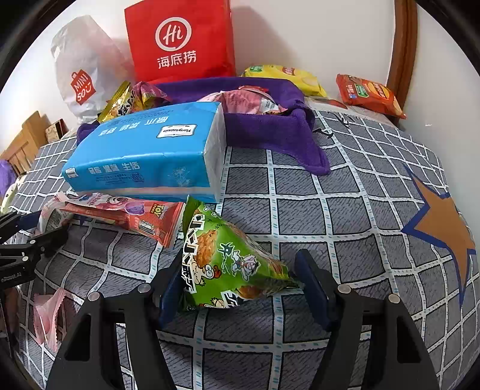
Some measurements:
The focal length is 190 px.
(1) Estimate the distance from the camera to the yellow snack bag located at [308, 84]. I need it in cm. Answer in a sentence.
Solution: The image puts the yellow snack bag located at [308, 84] at a depth of 31.0 cm.
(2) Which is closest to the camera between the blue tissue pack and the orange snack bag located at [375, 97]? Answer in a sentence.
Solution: Comparing how far the blue tissue pack and the orange snack bag located at [375, 97] are from the camera, the nearer is the blue tissue pack.
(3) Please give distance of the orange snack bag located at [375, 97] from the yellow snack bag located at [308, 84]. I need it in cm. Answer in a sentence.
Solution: The direct distance between the orange snack bag located at [375, 97] and the yellow snack bag located at [308, 84] works out to 18.0 cm.
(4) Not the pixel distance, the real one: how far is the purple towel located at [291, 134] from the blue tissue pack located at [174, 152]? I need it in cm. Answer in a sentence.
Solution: A straight line from the purple towel located at [291, 134] to the blue tissue pack located at [174, 152] would be 11.7 cm long.
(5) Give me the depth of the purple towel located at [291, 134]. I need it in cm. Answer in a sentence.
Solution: The distance from the camera to the purple towel located at [291, 134] is 17.0 cm.
